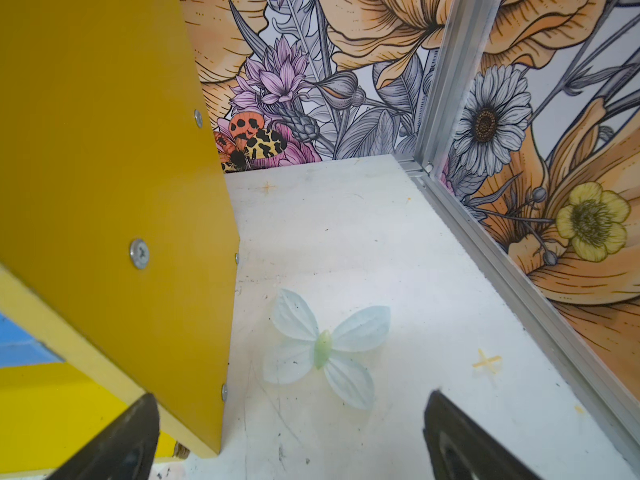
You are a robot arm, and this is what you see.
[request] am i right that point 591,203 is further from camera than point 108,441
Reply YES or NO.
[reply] YES
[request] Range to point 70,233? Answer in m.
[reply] 0.065 m
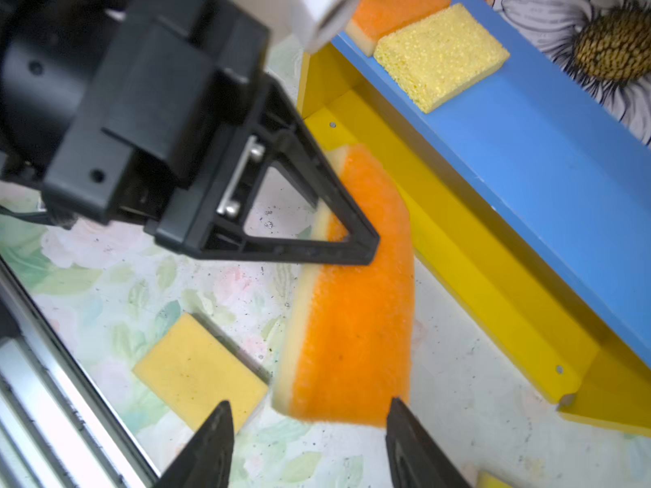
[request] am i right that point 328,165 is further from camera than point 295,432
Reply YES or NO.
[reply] NO
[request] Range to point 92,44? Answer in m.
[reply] 0.077 m
